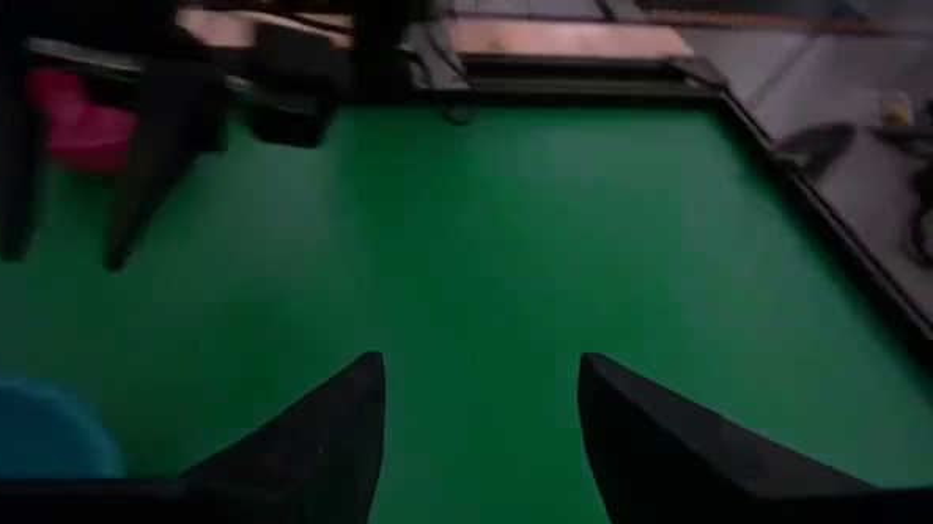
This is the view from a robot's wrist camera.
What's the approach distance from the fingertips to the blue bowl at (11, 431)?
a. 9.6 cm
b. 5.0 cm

a. 9.6 cm

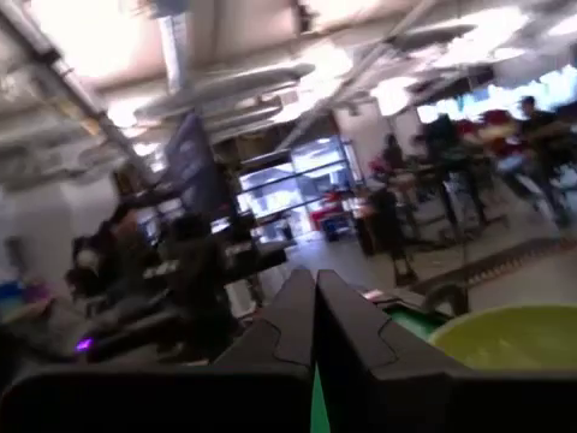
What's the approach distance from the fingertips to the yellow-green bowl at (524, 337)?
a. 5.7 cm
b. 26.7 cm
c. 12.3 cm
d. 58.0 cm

b. 26.7 cm

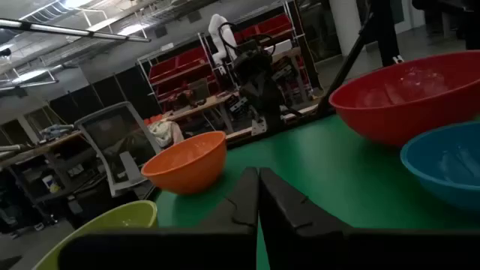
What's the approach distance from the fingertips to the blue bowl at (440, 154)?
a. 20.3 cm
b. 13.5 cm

a. 20.3 cm

